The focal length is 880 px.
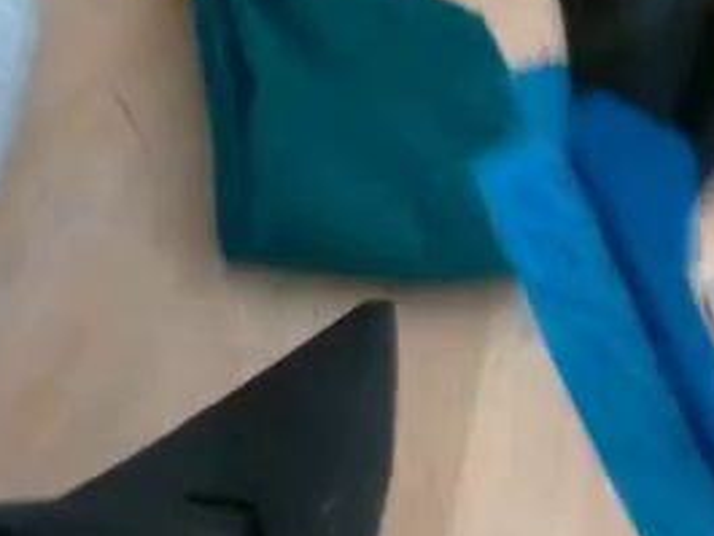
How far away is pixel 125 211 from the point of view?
0.789ft

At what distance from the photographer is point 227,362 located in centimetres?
23.5

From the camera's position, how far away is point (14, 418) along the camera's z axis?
202mm

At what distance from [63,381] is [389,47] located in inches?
5.78

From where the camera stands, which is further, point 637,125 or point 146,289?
point 146,289

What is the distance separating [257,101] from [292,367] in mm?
172

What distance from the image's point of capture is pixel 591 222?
11.9cm

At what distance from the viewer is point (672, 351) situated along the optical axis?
0.386ft

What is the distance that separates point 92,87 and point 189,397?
0.298ft

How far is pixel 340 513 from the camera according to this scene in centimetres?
8.4

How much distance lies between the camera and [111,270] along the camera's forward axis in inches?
9.06

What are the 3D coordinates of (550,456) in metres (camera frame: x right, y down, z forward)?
(0.063, 0.061, 0.282)

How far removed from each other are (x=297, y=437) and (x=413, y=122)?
0.222 metres

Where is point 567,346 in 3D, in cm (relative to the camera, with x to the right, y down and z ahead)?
(2.9, 1.1, 12.0)

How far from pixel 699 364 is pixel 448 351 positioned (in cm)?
16.3

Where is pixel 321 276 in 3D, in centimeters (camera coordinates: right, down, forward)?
(-0.9, 0.2, 26.5)

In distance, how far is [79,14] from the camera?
0.263m

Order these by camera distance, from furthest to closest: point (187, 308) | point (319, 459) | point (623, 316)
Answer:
point (187, 308)
point (623, 316)
point (319, 459)

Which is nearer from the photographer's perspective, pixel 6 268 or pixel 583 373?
pixel 583 373

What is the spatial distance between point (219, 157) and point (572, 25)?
126 millimetres

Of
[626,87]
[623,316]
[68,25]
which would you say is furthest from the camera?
[68,25]

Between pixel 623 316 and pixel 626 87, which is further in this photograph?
pixel 626 87

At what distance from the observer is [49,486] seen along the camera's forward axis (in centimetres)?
19.9
